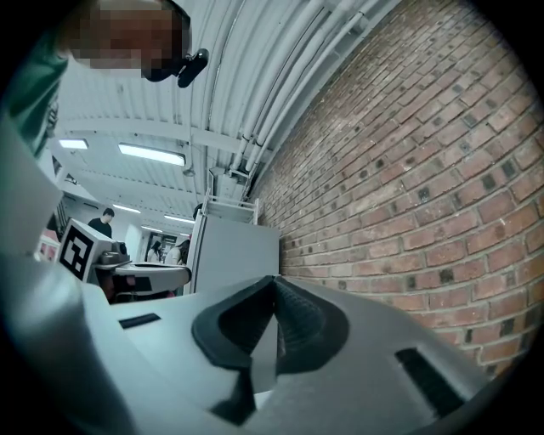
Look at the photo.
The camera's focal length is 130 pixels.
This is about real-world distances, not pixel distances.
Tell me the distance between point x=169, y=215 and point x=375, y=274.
Around 539.0 centimeters.

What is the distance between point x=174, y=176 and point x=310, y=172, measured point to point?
Around 312.1 centimeters.

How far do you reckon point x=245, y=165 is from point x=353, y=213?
Around 182.1 centimeters.

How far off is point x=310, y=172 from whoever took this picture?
Around 80.4 centimeters.

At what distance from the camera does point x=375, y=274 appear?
Around 34.4 centimeters.

